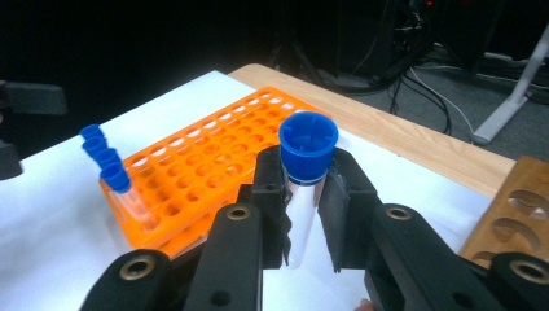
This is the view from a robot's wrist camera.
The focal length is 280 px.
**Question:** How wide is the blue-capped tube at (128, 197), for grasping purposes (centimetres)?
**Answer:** 1.7 centimetres

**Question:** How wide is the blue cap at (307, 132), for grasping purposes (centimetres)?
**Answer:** 1.2 centimetres

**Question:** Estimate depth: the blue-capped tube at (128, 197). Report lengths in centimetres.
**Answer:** 21.3 centimetres

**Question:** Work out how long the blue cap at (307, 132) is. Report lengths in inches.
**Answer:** 0.7 inches

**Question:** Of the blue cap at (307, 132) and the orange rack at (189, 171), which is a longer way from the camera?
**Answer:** the orange rack

